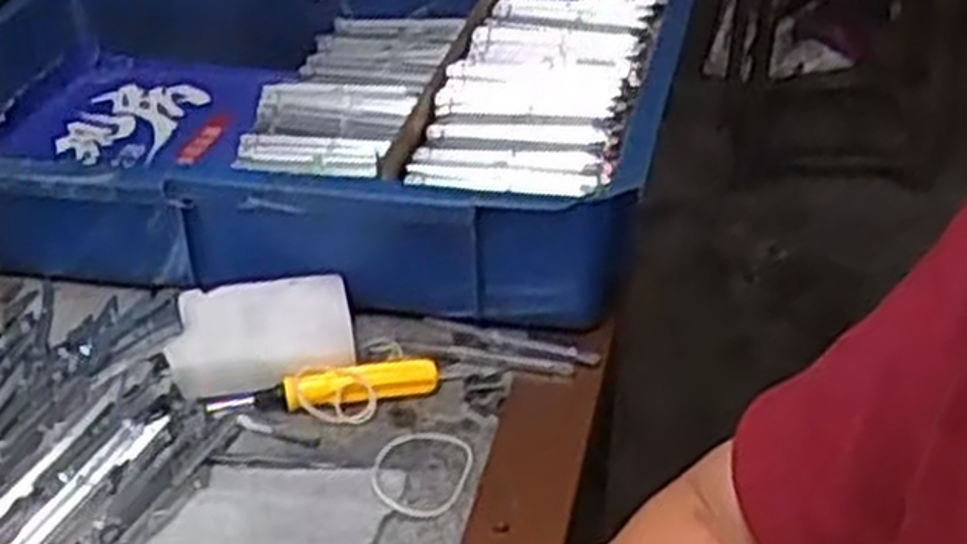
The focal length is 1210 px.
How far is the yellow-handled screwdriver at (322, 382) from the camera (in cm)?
55.3
